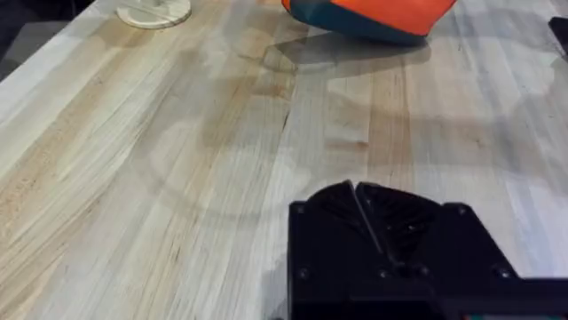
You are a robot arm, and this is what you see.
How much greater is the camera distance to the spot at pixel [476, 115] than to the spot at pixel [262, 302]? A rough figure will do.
approx. 0.14 m
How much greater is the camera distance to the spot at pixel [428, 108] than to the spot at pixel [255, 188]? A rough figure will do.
approx. 0.08 m
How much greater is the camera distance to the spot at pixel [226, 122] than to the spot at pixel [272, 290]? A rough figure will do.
approx. 0.10 m
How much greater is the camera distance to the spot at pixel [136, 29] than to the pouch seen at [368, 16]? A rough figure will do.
approx. 0.06 m
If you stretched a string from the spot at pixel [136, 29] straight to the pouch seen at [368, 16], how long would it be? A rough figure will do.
approx. 0.30 m
